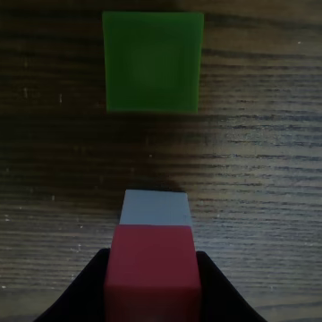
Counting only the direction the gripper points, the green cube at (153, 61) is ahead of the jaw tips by 14 mm.
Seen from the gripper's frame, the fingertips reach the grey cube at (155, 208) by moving 1 mm to the right, 10 mm up and 20 mm forward.
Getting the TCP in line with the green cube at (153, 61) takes 0 mm to the right and 64 mm up.
